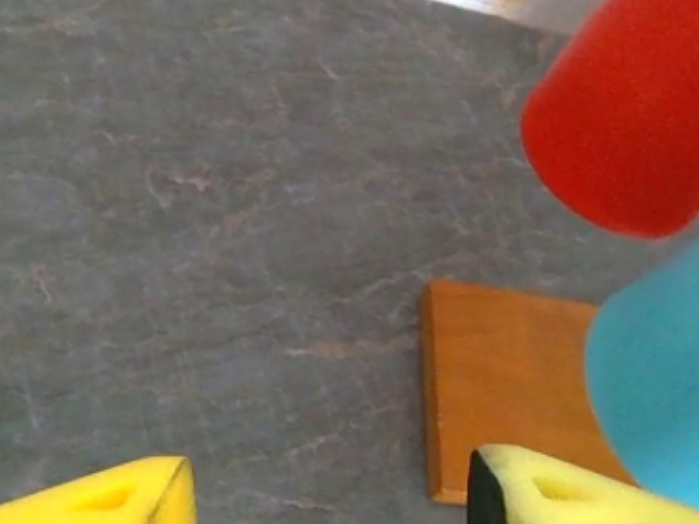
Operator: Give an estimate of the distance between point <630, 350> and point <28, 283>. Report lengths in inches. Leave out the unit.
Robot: 11.9
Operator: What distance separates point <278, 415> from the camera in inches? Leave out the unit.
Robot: 17.0
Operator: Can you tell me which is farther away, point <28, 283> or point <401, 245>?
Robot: point <401, 245>
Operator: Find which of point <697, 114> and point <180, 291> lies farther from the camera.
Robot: point <180, 291>
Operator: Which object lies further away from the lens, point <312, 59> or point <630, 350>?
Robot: point <312, 59>
